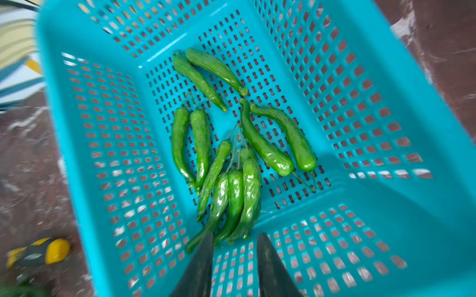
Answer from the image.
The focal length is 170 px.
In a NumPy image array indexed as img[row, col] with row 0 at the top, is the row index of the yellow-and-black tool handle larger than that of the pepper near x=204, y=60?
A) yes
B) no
A) yes
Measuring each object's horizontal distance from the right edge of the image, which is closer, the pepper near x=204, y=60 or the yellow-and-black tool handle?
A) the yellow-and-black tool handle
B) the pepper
B) the pepper
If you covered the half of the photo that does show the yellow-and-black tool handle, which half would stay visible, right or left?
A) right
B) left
A) right
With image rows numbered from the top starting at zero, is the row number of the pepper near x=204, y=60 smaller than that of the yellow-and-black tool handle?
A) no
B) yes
B) yes
